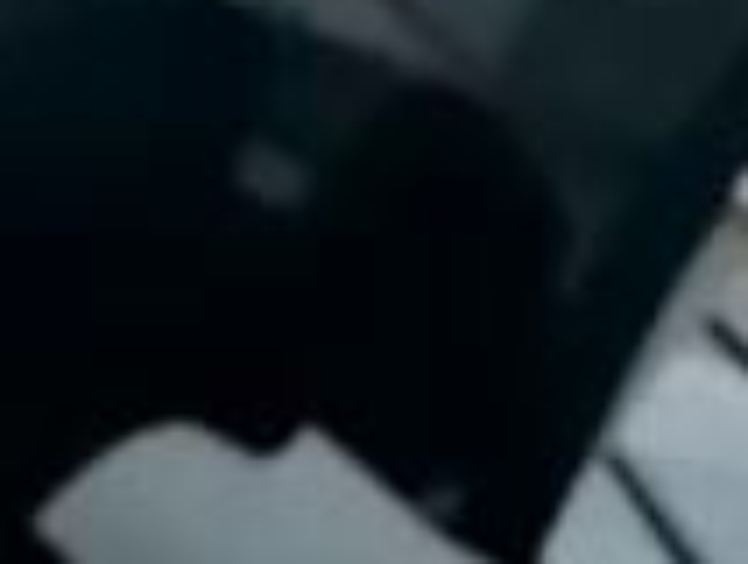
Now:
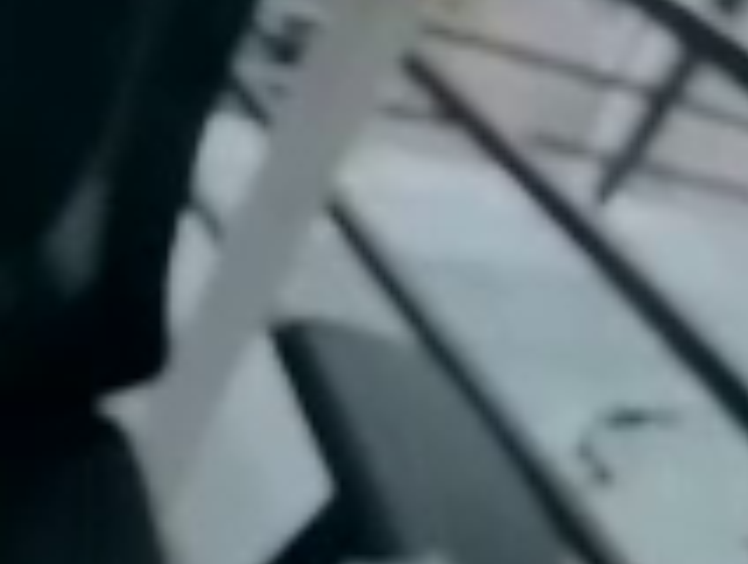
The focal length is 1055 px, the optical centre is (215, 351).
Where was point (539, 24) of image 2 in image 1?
hidden
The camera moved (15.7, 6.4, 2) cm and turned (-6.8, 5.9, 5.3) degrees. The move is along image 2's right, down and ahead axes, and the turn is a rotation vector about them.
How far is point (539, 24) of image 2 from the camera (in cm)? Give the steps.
Match in image 1: hidden, so can't triangulate
Depth ≈ 269.4 cm
